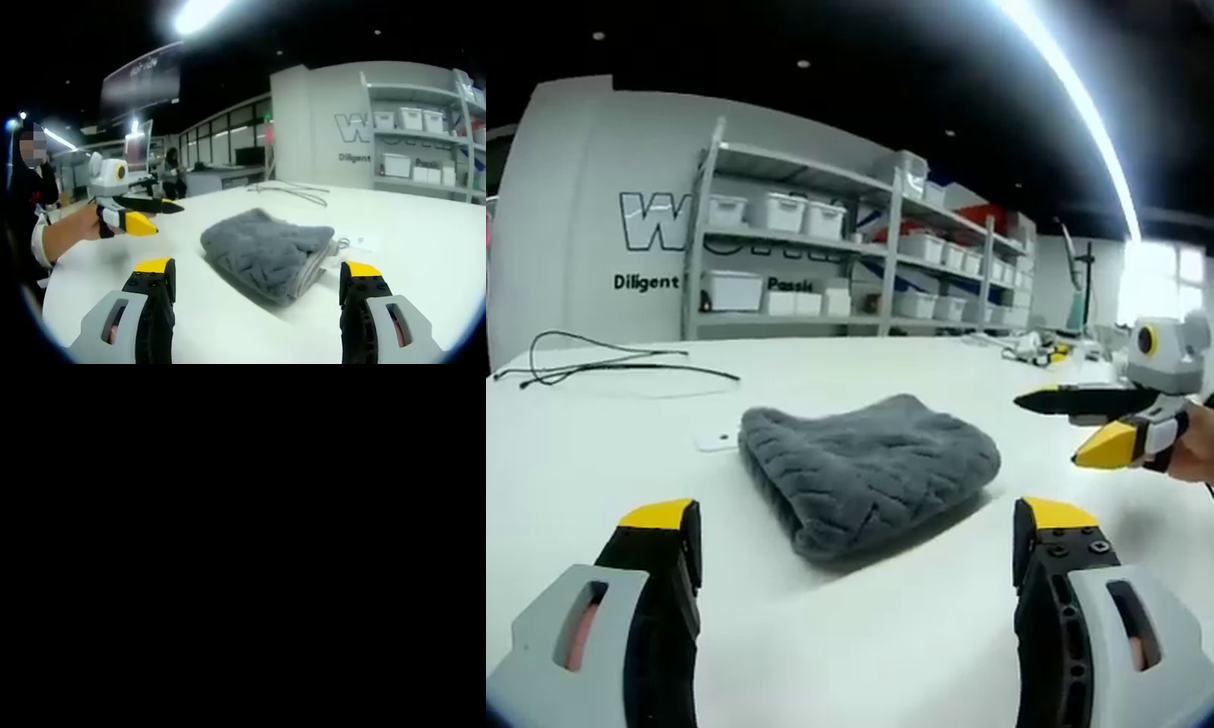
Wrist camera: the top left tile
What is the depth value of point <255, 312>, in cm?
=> 15cm.
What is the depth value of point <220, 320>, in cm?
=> 14cm.
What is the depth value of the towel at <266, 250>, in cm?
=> 19cm.
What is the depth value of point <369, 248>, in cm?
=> 24cm.
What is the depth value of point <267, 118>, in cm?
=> 315cm.
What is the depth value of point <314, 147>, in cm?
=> 240cm.
